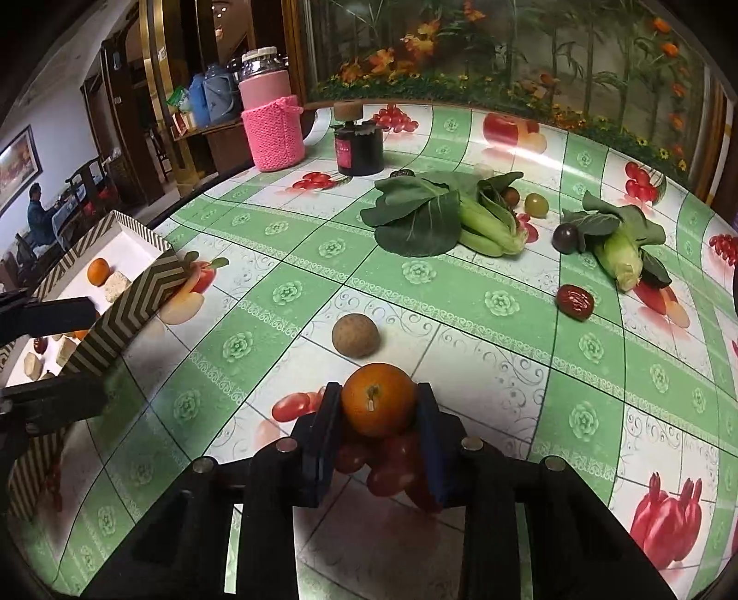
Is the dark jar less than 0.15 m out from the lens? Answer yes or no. no
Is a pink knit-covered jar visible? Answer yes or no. yes
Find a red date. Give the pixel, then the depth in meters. x=574, y=303, 0.14 m
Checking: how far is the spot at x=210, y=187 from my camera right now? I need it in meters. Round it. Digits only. 0.33
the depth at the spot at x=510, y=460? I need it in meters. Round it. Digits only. 0.07
